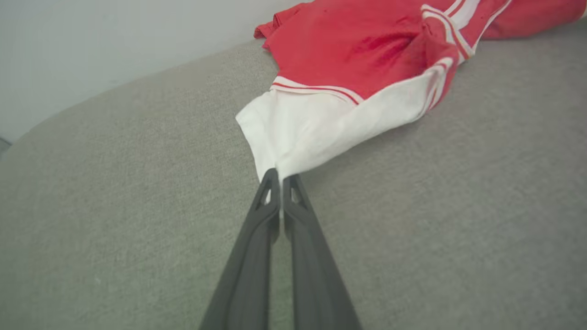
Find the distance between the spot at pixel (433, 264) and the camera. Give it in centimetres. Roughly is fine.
About 13 centimetres.
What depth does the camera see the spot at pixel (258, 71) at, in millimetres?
It's about 253 millimetres away.
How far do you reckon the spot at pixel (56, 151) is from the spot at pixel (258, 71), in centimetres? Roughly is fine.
They're about 24 centimetres apart.
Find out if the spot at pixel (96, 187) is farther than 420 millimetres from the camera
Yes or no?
no
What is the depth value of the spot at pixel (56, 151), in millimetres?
I'd estimate 232 millimetres.
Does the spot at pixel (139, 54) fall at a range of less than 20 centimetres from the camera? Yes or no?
no
